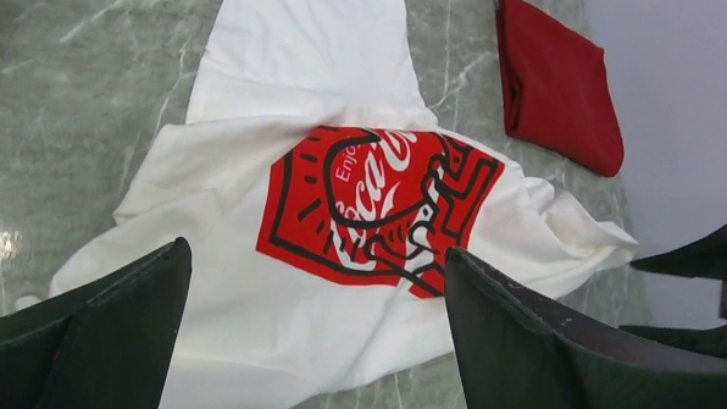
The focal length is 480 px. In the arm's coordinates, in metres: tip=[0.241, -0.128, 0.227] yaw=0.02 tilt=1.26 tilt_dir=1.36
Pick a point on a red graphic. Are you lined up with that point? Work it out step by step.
Red graphic: pixel (367, 205)
Going straight down, the gripper lands at: (140, 304)
Offset right in the picture ≈ 0.174 m
Offset up in the picture ≈ 0.096 m
Picture right, in the arm's axes = (cos(yaw), sin(yaw)) = (cos(0.02), sin(0.02)) = (1.000, 0.020)
Picture up, in the arm's axes = (-sin(yaw), cos(yaw)) = (-0.020, 1.000)
Move = offset right × picture right + offset up × picture up = 0.174 × (1.000, 0.020) + 0.096 × (-0.020, 1.000) = (0.172, 0.099) m
New position = tip + move = (0.241, -0.128) + (0.172, 0.099) = (0.413, -0.029) m
Length of the move = √(0.172² + 0.099²) = 0.198 m
Lined up (within 0.02 m)? 0.198 ≥ 0.02, so no
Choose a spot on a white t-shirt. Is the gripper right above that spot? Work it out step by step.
White t-shirt: pixel (318, 193)
Going straight down, the gripper lands at: (140, 304)
Offset right in the picture ≈ 0.114 m
Offset up in the picture ≈ 0.091 m
Picture right, in the arm's axes = (cos(yaw), sin(yaw)) = (cos(0.02), sin(0.02)) = (1.000, 0.020)
Picture up, in the arm's axes = (-sin(yaw), cos(yaw)) = (-0.020, 1.000)
Move = offset right × picture right + offset up × picture up = 0.114 × (1.000, 0.020) + 0.091 × (-0.020, 1.000) = (0.112, 0.093) m
New position = tip + move = (0.241, -0.128) + (0.112, 0.093) = (0.353, -0.035) m
Length of the move = √(0.112² + 0.093²) = 0.146 m
Lined up (within 0.02 m)? 0.146 ≥ 0.02, so no
